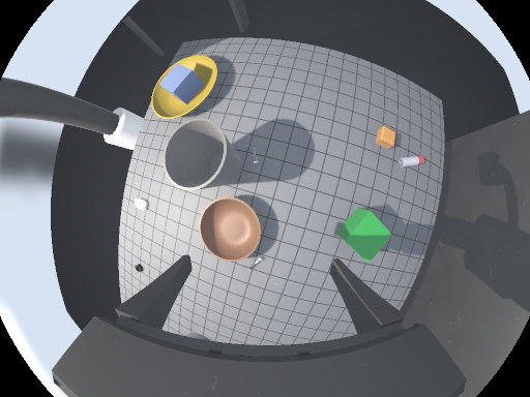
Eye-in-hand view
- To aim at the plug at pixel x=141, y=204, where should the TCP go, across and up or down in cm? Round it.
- 23 cm left, then 1 cm up
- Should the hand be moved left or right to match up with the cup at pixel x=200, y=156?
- left
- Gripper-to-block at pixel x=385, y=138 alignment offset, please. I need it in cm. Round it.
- 18 cm right, then 12 cm up
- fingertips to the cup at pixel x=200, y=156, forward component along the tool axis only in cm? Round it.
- around 13 cm
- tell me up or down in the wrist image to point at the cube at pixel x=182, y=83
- up
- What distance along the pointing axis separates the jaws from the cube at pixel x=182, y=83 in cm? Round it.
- around 15 cm
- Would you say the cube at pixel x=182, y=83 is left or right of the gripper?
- left
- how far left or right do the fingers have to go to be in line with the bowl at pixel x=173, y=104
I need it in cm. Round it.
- 17 cm left
